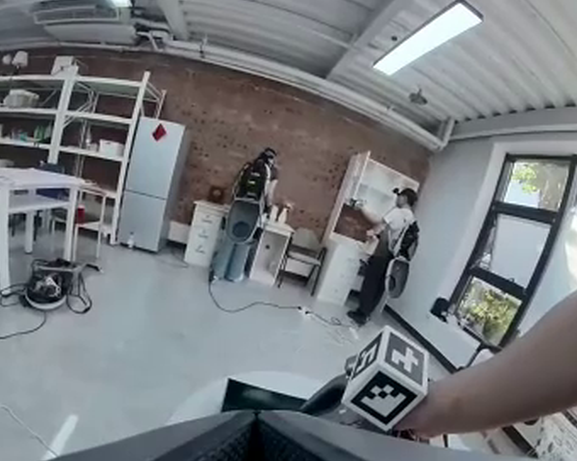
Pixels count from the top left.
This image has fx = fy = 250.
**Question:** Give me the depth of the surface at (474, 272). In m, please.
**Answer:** 2.856 metres.

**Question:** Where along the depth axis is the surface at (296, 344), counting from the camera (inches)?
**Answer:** 74.6 inches.

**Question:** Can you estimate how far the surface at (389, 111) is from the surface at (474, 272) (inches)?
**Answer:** 88.4 inches.

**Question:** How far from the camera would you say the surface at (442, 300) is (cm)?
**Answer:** 288.5 centimetres.

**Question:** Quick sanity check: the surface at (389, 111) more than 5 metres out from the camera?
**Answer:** No.

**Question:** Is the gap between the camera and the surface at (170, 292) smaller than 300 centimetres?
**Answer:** Yes.

